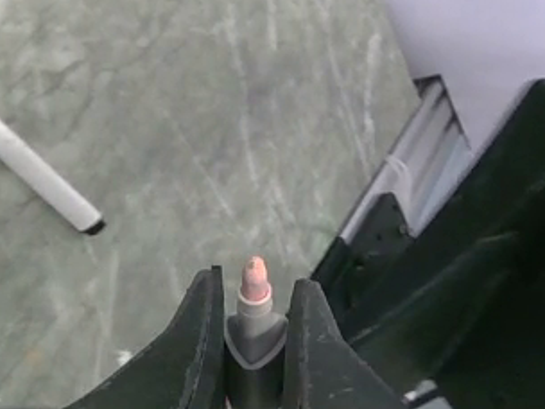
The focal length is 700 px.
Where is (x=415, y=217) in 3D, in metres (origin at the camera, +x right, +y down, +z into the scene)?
(0.128, 0.012, 0.626)

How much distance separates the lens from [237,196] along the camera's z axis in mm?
437

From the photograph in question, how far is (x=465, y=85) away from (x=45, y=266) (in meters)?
0.512

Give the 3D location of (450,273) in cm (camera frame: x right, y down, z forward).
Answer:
(4.3, 1.7, 16.9)

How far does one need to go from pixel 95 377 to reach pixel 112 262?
0.056m

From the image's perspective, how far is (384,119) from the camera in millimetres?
613

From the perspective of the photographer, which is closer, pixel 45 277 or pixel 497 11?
pixel 45 277

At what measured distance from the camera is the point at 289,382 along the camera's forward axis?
0.295ft

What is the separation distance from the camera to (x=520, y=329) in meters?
0.183

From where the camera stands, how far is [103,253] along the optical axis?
349mm

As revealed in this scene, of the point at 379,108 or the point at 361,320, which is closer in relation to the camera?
the point at 361,320

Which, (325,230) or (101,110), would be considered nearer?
(101,110)

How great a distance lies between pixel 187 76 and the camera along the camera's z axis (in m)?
0.416

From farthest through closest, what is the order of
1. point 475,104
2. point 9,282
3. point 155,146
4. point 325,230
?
point 475,104, point 325,230, point 155,146, point 9,282

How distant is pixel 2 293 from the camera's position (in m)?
0.304

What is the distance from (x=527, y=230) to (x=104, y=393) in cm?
11.9

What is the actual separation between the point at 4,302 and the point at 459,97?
0.540 meters

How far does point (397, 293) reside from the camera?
17.2 cm

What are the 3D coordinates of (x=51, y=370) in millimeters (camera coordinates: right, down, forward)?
(-99, 74, 317)

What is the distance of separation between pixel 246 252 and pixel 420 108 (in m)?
0.310

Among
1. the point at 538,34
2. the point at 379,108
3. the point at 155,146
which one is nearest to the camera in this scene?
the point at 155,146

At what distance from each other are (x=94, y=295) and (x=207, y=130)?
0.129m

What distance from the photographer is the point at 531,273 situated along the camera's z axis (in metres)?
0.179
